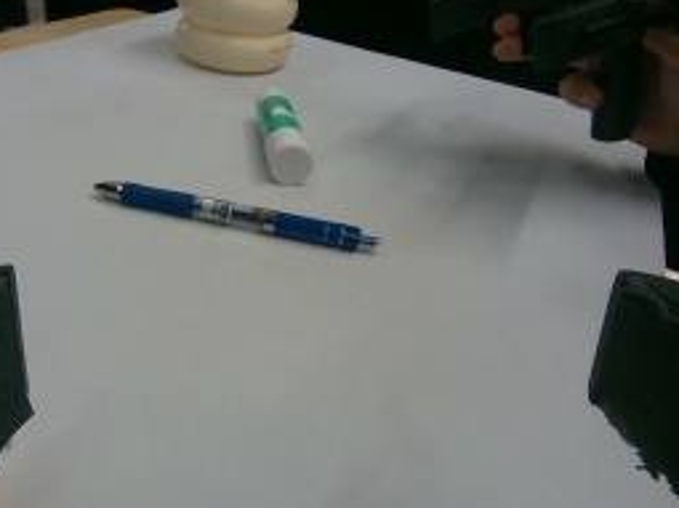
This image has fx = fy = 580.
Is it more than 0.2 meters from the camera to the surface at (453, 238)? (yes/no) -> yes
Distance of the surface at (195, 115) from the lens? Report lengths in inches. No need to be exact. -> 16 inches
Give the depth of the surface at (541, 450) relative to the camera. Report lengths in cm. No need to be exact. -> 21 centimeters
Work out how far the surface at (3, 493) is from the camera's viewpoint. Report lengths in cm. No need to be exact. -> 15 centimeters
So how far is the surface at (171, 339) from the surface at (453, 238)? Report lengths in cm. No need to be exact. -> 17 centimeters
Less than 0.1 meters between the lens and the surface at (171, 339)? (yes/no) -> no
